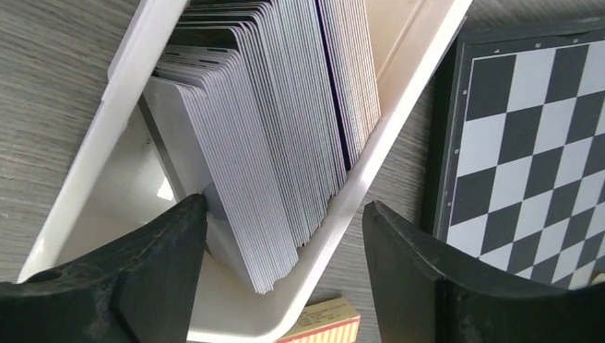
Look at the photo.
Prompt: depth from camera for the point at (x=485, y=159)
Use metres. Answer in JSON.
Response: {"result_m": 0.253}

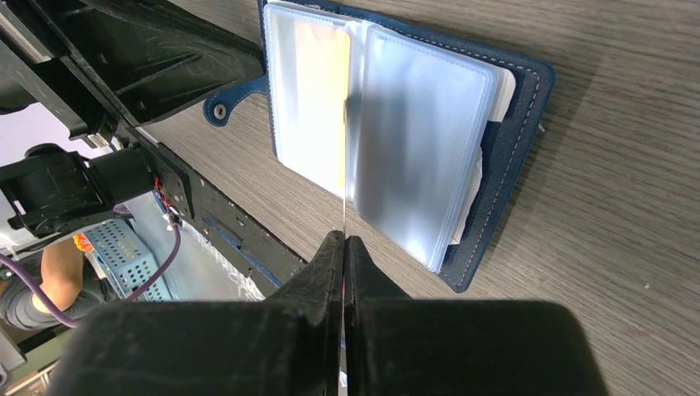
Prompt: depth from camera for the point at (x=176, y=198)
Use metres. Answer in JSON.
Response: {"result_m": 0.436}

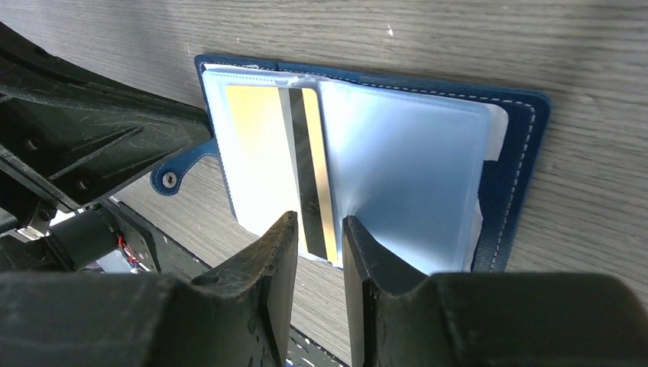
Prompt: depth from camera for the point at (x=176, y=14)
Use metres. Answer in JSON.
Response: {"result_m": 0.171}

